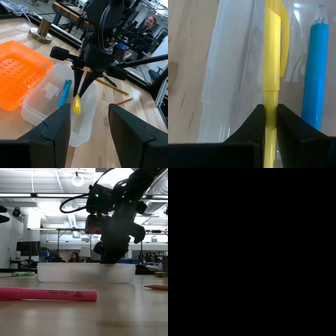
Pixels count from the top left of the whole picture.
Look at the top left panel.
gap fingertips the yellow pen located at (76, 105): 22.1 cm
